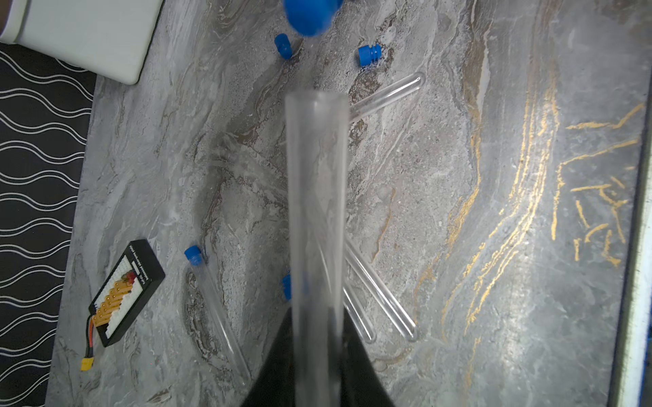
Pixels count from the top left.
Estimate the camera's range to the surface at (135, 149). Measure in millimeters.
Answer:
364 millimeters
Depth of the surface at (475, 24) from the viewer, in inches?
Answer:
7.6 inches
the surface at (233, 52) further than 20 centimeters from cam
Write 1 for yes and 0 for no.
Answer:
1
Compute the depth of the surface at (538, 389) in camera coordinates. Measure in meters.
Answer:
0.164 meters
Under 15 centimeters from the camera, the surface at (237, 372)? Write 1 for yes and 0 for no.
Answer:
0
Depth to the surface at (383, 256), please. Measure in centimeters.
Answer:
21.0 centimeters
